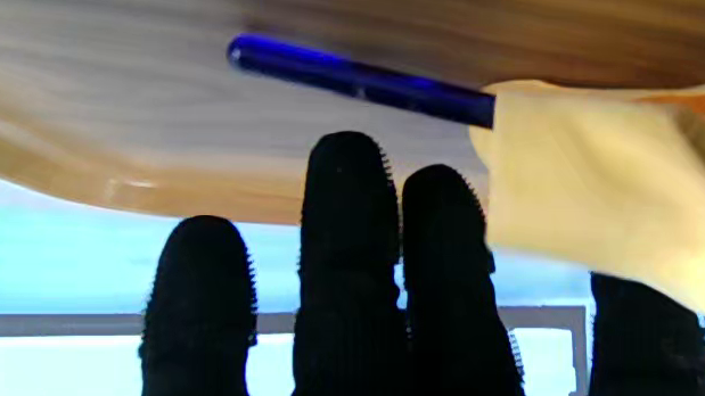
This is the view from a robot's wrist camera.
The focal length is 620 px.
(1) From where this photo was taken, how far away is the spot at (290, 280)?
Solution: 13.6 inches
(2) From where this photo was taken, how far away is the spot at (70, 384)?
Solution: 14.2 inches
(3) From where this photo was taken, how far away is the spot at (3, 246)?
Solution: 14.9 inches
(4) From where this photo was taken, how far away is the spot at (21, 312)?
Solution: 14.8 inches
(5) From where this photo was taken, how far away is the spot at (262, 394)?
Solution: 13.2 inches
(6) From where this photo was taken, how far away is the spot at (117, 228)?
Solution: 14.5 inches
